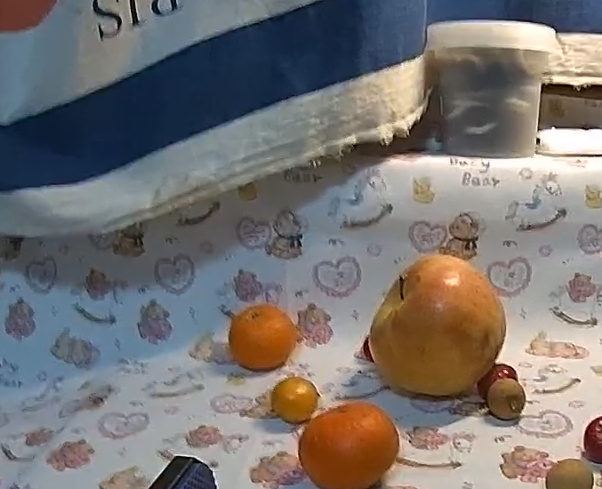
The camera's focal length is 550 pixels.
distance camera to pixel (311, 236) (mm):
415
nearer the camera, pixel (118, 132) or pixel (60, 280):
pixel (118, 132)
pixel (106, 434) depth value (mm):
320
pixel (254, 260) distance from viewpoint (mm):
427
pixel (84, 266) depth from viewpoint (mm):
444
